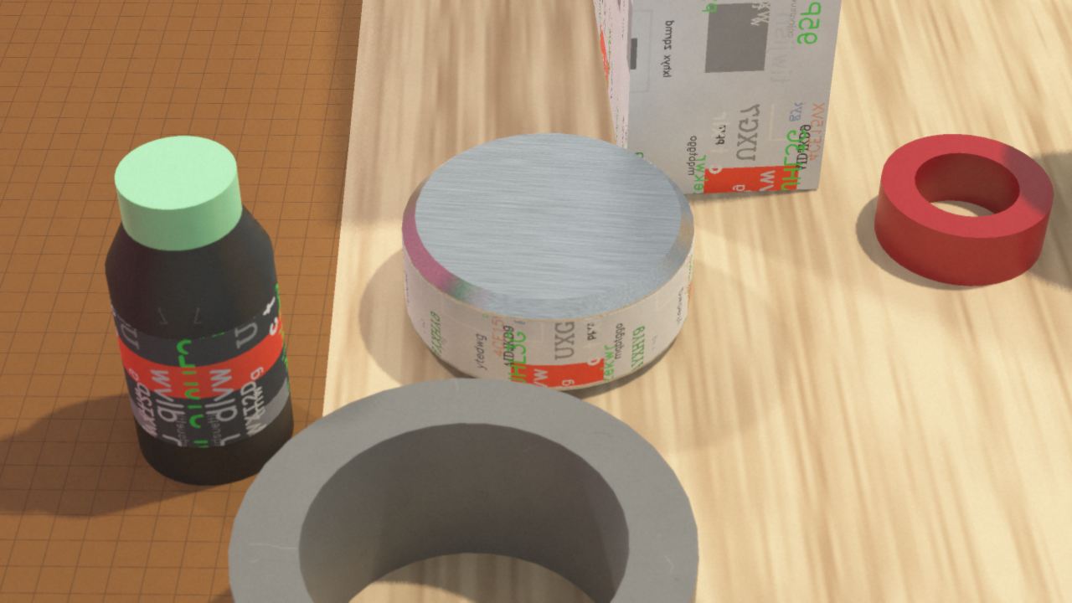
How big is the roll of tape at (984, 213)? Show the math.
Actual size: about 5.1 cm
Opposite edges: (879, 193), (1047, 226)
Size in the image = sqrt((1047 - 879)^2 + (226 - 193)^2) = 171 px
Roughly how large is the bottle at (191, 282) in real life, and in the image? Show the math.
Actual size: about 9.7 cm
Opposite edges: (171, 137), (221, 484)
Size in the image = sqrt((221 - 171)^2 + (484 - 137)^2) = 351 px
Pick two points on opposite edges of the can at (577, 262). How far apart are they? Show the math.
Actual size: about 8.2 cm
Opposite edges: (403, 262), (692, 262)
Size in the image = 692 - 403 = 289 px
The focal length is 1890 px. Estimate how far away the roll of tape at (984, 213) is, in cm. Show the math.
Depth = focal length * actual size / size in the image = 1890 * 5.1 / 171 = 56.4 cm
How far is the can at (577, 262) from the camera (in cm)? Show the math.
Depth = focal length * actual size / size in the image = 1890 * 8.2 / 289 = 53.6 cm
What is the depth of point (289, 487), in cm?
44.7
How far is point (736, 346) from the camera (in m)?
0.555
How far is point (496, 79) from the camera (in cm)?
65.8
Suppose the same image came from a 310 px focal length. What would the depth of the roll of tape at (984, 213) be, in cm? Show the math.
Depth = focal length * actual size / size in the image = 310 * 5.1 / 171 = 9.2 cm
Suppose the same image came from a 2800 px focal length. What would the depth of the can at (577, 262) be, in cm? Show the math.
Depth = focal length * actual size / size in the image = 2800 * 8.2 / 289 = 79.4 cm
